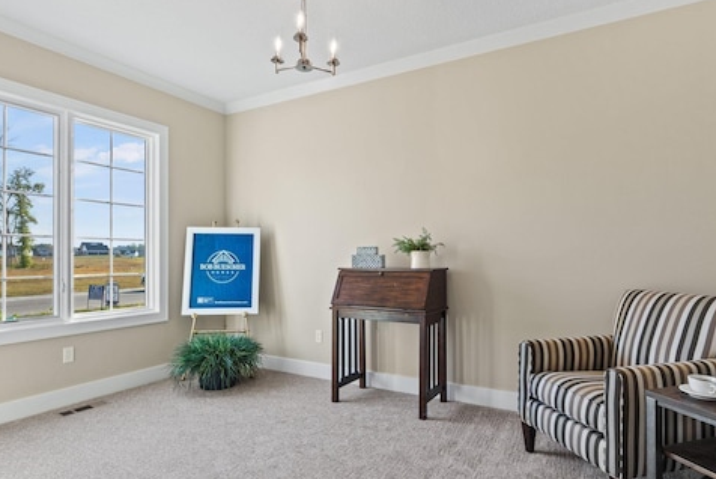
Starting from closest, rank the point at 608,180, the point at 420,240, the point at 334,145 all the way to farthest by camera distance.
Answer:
the point at 608,180 < the point at 420,240 < the point at 334,145

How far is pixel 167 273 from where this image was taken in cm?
441

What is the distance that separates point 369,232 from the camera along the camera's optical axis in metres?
4.03

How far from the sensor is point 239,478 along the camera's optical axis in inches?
96.0

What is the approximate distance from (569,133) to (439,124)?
3.20 feet

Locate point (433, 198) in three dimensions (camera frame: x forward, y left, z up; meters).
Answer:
(3.69, -0.61, 0.33)

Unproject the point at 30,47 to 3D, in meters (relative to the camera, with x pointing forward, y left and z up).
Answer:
(3.52, 2.36, 1.39)

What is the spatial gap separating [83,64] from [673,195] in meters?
4.39

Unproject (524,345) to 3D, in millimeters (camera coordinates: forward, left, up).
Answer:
(2626, -966, -615)

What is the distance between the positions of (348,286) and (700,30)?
2842 mm

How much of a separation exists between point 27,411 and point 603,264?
13.6ft

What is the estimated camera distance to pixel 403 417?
3214 mm

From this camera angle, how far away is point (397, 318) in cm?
334

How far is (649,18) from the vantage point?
9.55 feet

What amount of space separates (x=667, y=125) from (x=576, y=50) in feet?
2.59

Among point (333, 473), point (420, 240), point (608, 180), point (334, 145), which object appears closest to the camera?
point (333, 473)

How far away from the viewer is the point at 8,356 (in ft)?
10.9

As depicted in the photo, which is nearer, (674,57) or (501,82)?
(674,57)

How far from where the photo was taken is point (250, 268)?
4.52m

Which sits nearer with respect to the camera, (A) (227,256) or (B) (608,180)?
(B) (608,180)

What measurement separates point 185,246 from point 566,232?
3.39 metres

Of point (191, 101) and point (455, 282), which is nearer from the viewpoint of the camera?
point (455, 282)

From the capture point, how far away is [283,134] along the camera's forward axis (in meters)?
4.56
